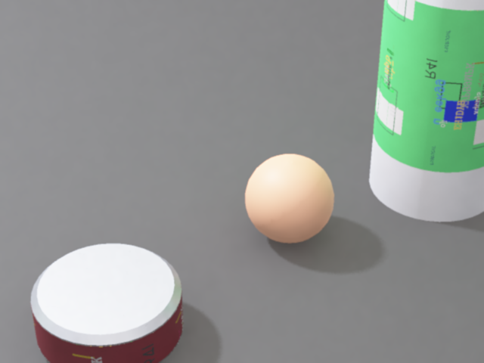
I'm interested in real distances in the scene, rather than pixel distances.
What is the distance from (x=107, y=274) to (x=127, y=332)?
4.9 cm

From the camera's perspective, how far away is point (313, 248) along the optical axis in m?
0.679

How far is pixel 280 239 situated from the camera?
66.4 centimetres

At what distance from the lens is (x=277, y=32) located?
0.919 metres

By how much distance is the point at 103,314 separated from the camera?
57.8 centimetres

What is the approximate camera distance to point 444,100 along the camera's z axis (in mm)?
648

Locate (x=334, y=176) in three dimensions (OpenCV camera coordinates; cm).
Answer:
(6.5, -0.3, 74.4)

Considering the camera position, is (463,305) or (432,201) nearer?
(463,305)

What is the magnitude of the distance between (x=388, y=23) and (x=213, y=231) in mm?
175

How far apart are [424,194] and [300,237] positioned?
0.301 feet

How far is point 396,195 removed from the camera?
27.70 inches

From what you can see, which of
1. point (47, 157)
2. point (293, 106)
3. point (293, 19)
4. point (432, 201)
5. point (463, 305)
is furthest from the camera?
point (293, 19)

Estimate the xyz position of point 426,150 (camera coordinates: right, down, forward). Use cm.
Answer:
(11.7, -2.0, 67.2)

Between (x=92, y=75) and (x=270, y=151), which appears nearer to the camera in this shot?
(x=270, y=151)

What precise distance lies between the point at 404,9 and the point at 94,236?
245 mm

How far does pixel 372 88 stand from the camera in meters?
0.843

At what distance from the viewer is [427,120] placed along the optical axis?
0.659 metres

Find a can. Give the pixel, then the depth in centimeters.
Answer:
(108, 306), 58.3 centimeters
